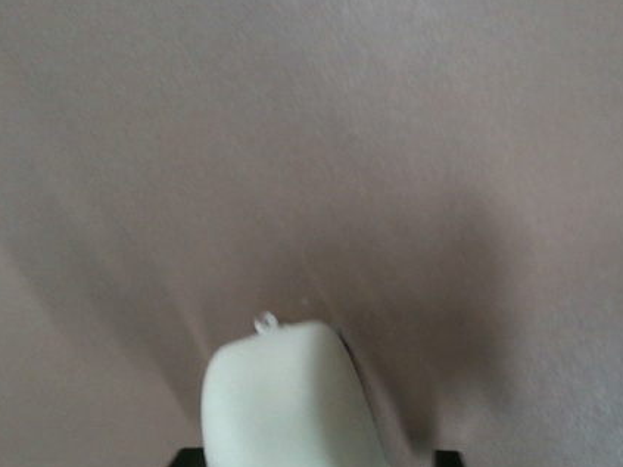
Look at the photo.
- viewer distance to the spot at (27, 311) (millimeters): 185
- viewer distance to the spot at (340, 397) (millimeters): 143
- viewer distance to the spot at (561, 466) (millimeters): 153
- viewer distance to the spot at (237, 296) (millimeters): 168
